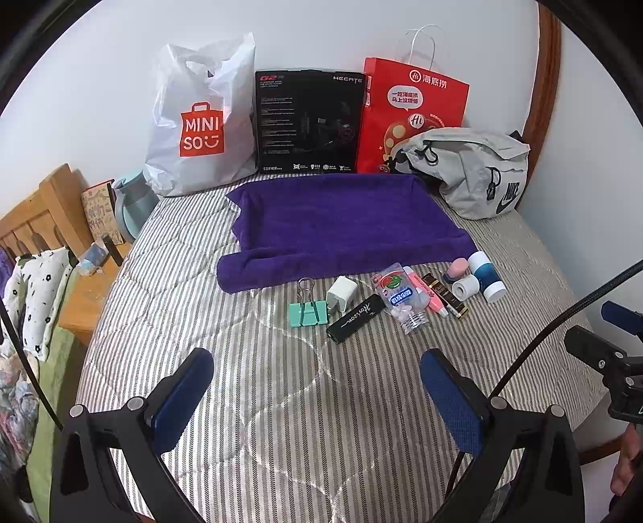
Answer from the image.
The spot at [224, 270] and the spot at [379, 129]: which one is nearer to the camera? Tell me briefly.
the spot at [224, 270]
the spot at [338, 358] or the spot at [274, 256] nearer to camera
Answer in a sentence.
It's the spot at [338, 358].
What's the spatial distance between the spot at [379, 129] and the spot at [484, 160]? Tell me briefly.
Just about 216 mm.
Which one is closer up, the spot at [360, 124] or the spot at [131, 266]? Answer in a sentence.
The spot at [131, 266] is in front.
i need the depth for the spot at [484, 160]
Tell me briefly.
Estimated at 343 mm.
